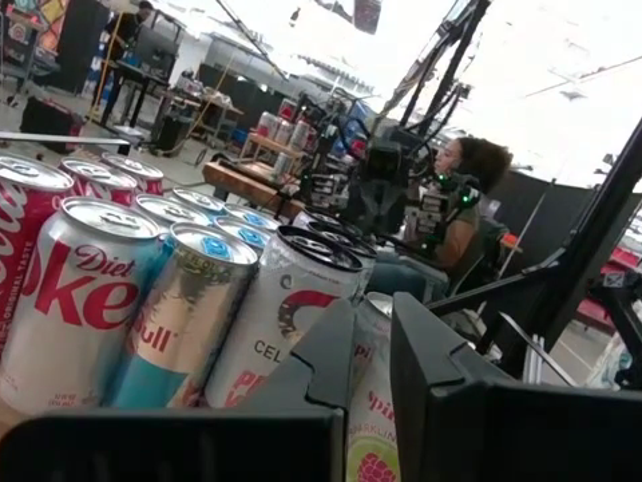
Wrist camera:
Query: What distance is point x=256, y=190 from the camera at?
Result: 181 centimeters
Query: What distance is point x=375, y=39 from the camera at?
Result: 495 centimeters
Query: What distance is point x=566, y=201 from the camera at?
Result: 392 centimeters
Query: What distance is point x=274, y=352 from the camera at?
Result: 23 centimeters
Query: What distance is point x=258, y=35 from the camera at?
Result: 505 centimeters
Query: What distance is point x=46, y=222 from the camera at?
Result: 23 centimeters
